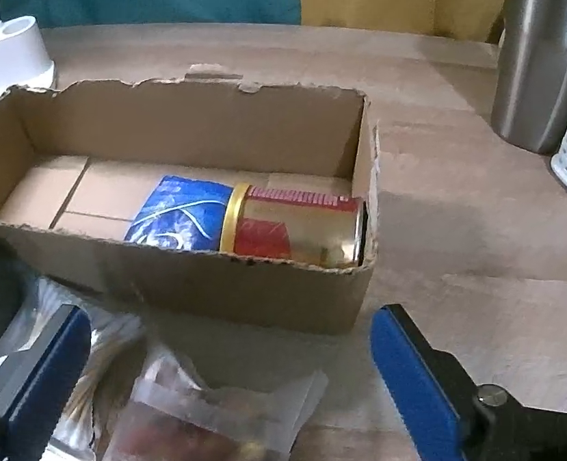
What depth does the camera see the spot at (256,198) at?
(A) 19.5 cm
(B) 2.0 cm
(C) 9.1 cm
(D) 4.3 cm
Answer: (A)
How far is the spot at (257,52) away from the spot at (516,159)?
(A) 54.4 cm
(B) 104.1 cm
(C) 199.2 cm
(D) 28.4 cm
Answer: (D)
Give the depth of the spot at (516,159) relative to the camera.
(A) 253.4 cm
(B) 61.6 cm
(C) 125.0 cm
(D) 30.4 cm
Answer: (D)
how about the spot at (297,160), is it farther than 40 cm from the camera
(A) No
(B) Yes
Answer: (A)
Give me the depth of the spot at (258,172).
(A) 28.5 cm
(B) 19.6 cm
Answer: (A)
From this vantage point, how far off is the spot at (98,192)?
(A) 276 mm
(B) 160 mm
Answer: (A)
